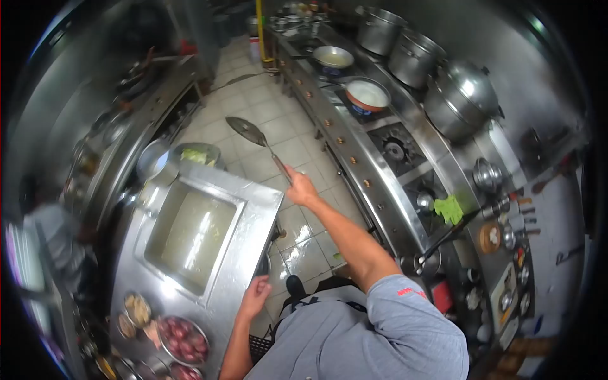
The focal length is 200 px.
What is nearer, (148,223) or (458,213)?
(148,223)

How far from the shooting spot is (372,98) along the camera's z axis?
102.4cm

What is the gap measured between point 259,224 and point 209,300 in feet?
1.17

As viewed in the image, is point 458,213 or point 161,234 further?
point 458,213

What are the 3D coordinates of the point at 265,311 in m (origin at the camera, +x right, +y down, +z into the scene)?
(-0.261, 0.937, 1.263)

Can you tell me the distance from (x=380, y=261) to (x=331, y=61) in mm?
1333

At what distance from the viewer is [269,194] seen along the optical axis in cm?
73.4

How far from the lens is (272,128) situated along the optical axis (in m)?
1.87

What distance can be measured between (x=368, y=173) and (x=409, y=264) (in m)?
0.60

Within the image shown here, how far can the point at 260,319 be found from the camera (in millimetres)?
1212

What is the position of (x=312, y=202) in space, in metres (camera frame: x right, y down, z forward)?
(0.033, 0.035, 0.504)

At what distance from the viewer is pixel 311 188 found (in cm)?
53.5

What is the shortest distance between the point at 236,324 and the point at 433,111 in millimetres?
1295

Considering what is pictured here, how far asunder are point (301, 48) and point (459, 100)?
1.47 m

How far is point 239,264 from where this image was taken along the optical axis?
0.64 meters

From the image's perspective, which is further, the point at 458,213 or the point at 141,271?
the point at 458,213

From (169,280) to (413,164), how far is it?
4.356ft

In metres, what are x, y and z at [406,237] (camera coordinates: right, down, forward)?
(0.566, 0.257, 0.900)

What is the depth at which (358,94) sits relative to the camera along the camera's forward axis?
1.03 m

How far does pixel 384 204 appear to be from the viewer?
998mm

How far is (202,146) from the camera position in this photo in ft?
3.92

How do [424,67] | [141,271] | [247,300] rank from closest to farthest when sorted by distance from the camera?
[247,300]
[141,271]
[424,67]

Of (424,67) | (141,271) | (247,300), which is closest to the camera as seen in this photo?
(247,300)
